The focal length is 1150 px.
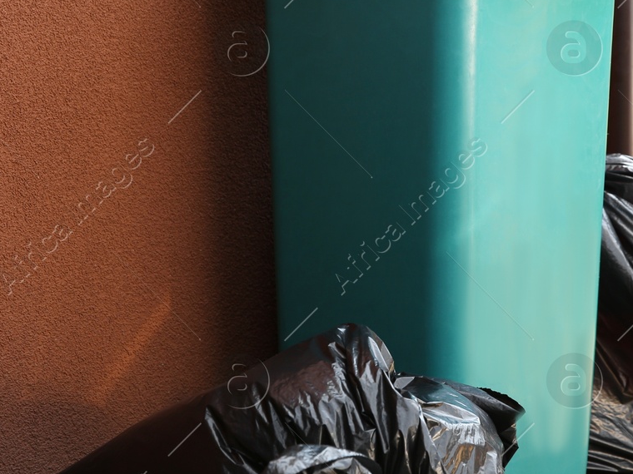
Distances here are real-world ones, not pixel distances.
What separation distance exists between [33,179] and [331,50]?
0.90 m

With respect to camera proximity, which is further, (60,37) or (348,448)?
(60,37)

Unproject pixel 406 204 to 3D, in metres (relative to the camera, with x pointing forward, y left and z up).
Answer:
(3.04, -0.24, 0.08)

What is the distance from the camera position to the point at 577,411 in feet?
10.9

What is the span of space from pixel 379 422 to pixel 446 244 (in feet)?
2.09

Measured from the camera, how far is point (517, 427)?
10.5ft

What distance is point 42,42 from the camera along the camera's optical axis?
3258 millimetres

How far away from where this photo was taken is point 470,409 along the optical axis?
2759 millimetres

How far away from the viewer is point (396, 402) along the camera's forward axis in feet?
8.47

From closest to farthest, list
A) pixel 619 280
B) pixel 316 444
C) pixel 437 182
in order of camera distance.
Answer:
pixel 316 444 < pixel 437 182 < pixel 619 280

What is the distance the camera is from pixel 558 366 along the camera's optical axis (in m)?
3.25

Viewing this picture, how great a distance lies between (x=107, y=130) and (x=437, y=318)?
1123mm

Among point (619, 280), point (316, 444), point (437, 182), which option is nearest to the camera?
point (316, 444)

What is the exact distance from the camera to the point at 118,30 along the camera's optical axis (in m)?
3.40

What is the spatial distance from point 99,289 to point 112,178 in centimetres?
33

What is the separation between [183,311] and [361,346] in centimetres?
100

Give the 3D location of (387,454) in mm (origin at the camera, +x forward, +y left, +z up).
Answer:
(2533, -157, -479)

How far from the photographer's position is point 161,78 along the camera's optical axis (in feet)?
11.4

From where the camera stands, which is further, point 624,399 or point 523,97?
point 624,399

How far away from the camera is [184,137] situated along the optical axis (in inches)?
139

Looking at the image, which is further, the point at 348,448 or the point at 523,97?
the point at 523,97

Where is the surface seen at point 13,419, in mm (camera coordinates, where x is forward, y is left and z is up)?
(3255, 830, -503)

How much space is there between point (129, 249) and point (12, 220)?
362mm
